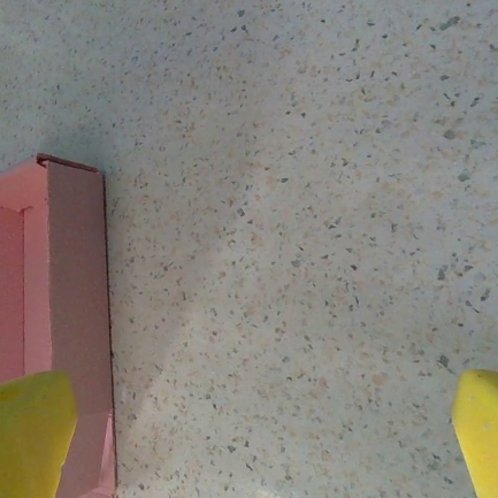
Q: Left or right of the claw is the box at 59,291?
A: left
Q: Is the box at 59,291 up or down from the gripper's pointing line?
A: down
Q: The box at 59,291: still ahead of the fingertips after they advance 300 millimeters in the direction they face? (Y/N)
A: N
